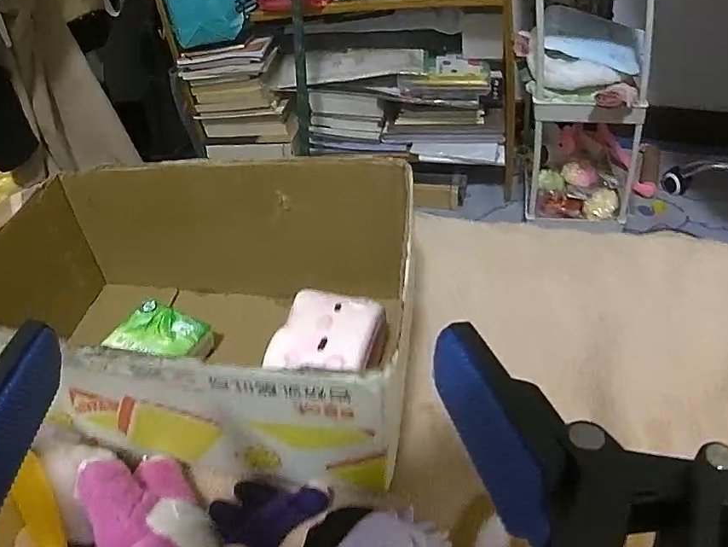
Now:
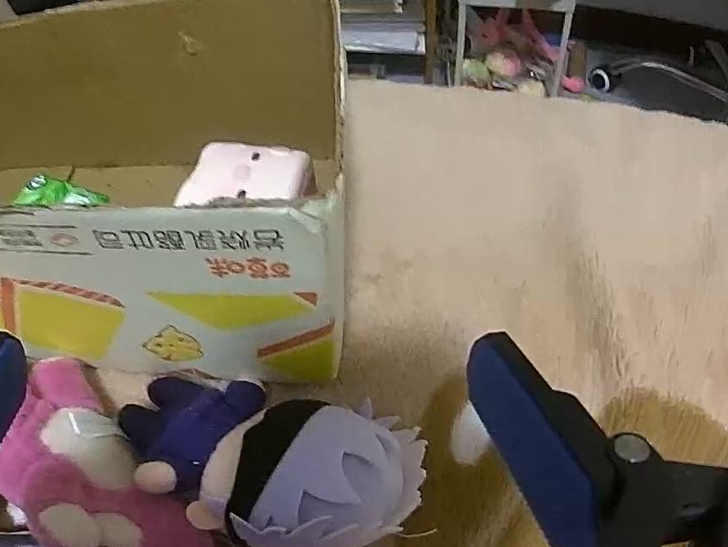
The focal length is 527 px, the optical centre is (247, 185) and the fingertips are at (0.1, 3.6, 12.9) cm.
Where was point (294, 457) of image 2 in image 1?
out of view
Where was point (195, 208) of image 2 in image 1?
[288, 372]
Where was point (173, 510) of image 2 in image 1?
out of view
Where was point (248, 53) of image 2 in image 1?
[337, 211]
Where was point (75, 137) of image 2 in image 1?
[180, 265]
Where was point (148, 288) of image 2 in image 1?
[244, 417]
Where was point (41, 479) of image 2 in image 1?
out of view
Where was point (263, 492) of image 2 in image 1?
out of view
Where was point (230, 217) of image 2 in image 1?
[313, 380]
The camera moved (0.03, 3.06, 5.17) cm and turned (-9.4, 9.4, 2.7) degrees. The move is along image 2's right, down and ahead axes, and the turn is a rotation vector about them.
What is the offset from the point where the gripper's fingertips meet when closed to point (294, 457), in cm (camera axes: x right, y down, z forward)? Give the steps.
Match in image 1: out of view, so can't triangulate
Depth ≈ 14.4 cm
Right of the camera ≈ 1.4 cm
Down from the camera ≈ 8.2 cm
From the fingertips = (right, down, depth) - fingertips = (1.4, 8.2, 14.4) - (0.1, 3.6, 12.9) = (1.3, 4.6, 1.5) cm
Would the fingertips close on that exact spot? no
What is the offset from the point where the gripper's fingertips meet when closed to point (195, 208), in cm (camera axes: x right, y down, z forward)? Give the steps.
Match in image 1: (288, 372)
Lens distortion: too large to triangulate
Depth ≈ 14.1 cm
Right of the camera = (x - centre x) × depth / focal length = (195 - 247) × 14.1 / 527 = -1.4 cm
Down from the camera = (y - centre y) × depth / focal length = (208 - 185) × 14.1 / 527 = 0.6 cm
From the fingertips = (right, down, depth) - fingertips = (-1.4, 0.6, 14.1) - (0.1, 3.6, 12.9) = (-1.5, -3.0, 1.2) cm
Would the fingertips close on that exact spot? no
